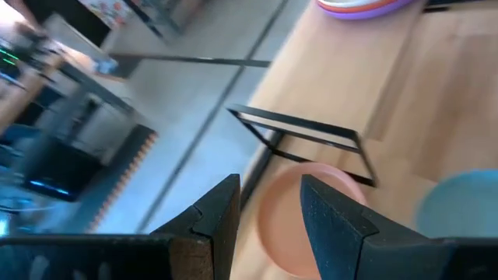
The remaining forward travel before the fingers are even with the purple plate at (370,14) is 31 centimetres.
For the fingers to line up with the purple plate at (370,14), the hand should shift 16 centimetres right.
Measured in the wrist cam image, the purple plate at (370,14)'s vertical distance from the end effector's aim line is 11 centimetres up.
